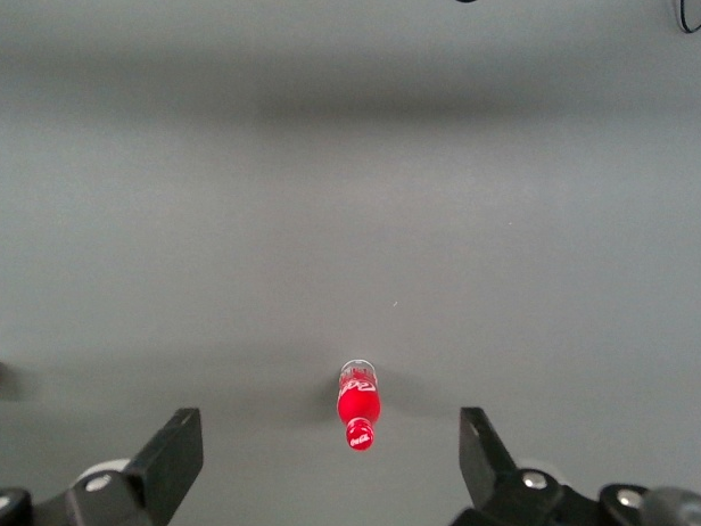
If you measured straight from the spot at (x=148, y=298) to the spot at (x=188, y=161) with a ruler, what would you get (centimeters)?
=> About 19.8 cm apart.
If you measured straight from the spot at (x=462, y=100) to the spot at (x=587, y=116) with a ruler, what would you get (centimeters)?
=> About 16.9 cm apart.
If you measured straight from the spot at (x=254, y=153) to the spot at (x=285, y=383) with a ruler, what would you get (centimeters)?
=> About 32.2 cm apart.
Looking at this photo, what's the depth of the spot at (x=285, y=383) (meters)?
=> Roughly 0.638 m from the viewpoint.
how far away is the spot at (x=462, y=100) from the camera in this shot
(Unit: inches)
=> I'd say 23.8 in.
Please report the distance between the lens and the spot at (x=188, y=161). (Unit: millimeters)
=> Roughly 615 mm from the viewpoint.
